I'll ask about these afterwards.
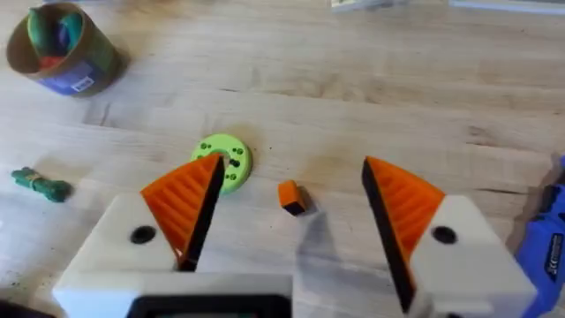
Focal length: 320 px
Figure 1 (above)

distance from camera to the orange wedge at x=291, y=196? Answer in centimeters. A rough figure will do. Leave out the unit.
37
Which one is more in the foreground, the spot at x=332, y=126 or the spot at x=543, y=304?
spot at x=543, y=304
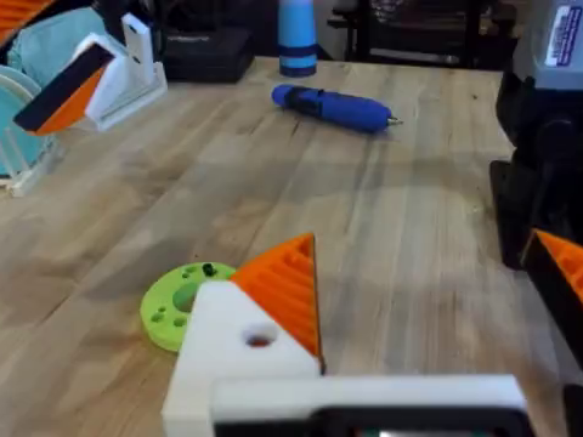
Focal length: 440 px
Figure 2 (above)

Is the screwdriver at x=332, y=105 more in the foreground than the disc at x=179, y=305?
no
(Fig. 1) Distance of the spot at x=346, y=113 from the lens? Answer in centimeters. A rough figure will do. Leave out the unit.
47
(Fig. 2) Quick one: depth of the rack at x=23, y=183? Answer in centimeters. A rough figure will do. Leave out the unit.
55
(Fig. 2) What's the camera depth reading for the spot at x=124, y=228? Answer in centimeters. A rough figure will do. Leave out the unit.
48
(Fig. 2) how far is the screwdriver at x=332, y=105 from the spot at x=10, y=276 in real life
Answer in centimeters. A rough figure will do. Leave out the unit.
46
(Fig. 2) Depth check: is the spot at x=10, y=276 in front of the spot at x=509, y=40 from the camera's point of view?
yes
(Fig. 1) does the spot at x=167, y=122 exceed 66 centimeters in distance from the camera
no
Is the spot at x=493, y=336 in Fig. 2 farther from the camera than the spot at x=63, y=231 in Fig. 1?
no
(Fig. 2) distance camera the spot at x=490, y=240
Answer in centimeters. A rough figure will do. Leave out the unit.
44
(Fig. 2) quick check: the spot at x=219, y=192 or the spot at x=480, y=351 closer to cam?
spot at x=480, y=351
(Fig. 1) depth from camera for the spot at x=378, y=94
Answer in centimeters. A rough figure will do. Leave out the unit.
47
